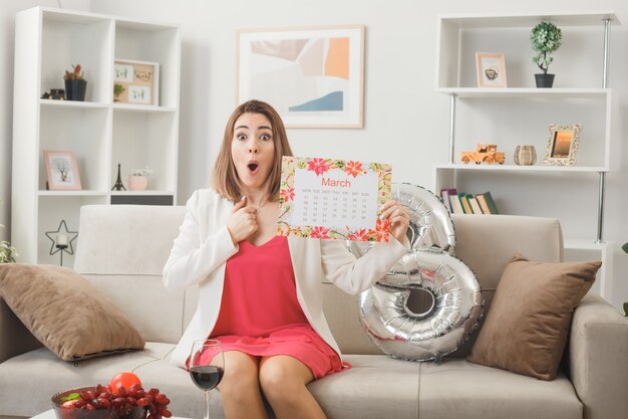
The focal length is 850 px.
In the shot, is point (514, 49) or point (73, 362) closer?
point (73, 362)

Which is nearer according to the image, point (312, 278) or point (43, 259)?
point (312, 278)

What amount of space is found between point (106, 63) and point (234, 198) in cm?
238

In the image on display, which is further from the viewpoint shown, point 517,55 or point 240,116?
point 517,55

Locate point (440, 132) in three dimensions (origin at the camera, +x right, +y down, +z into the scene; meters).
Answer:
(0.68, -0.42, 4.57)

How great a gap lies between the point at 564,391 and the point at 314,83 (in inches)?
112

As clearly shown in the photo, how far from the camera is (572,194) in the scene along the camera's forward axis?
14.2 ft

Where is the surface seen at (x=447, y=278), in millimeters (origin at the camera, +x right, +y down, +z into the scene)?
(421, 217, 2660)

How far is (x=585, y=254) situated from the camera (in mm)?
4207

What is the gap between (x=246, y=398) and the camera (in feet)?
7.27

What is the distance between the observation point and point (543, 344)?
2.44 m

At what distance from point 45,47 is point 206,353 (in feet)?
11.5

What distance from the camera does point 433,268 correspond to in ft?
8.77

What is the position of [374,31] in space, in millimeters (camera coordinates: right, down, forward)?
(335, -981, 4680)

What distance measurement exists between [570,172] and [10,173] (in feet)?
9.76

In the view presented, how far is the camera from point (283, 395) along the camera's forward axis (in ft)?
7.29

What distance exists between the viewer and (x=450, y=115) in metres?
4.34

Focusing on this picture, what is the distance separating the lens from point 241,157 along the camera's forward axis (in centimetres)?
259

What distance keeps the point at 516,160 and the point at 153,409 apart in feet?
9.53

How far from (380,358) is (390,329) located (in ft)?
0.41

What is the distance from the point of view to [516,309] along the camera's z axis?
2.51m
